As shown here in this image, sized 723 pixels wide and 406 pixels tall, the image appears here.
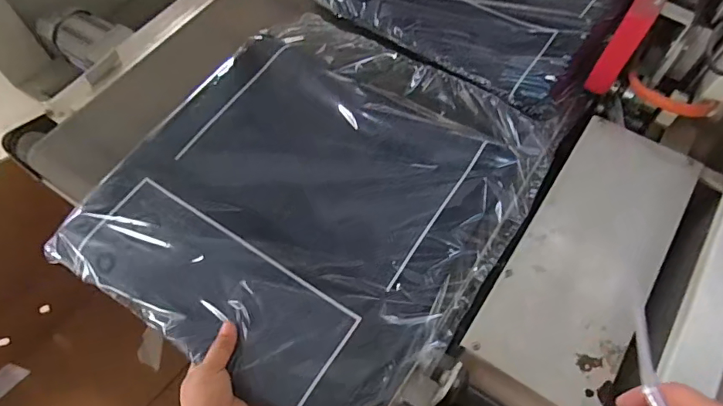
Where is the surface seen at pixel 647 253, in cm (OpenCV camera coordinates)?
(34.9, 6.2, 56.7)

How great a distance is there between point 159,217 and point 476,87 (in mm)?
476

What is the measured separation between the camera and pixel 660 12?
0.610 m

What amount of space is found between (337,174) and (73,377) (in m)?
0.902

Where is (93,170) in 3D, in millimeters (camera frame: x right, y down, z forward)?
(-391, -46, 686)

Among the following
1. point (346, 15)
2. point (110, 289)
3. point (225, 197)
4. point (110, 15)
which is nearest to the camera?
point (110, 289)

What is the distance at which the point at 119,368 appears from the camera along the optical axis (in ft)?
3.803

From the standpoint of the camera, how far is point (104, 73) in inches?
30.12

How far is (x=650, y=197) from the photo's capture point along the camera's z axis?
1.944 feet

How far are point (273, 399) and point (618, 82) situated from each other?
63.7 cm

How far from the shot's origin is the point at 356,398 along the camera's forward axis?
504 millimetres

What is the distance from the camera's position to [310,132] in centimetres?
66.8

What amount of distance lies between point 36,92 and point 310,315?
2.520ft

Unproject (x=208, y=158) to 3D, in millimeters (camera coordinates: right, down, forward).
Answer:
(-207, -60, 641)

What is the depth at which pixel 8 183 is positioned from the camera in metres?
0.942

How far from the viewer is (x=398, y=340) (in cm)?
52.7

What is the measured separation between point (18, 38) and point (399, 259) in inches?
32.20

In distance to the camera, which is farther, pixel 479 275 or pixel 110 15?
pixel 110 15

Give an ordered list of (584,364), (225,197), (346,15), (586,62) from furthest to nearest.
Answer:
(346,15) → (586,62) → (225,197) → (584,364)

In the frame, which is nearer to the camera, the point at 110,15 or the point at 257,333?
the point at 257,333

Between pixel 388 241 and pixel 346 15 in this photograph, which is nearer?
pixel 388 241

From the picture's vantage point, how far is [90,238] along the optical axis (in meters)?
0.589

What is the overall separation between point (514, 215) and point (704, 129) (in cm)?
47.9
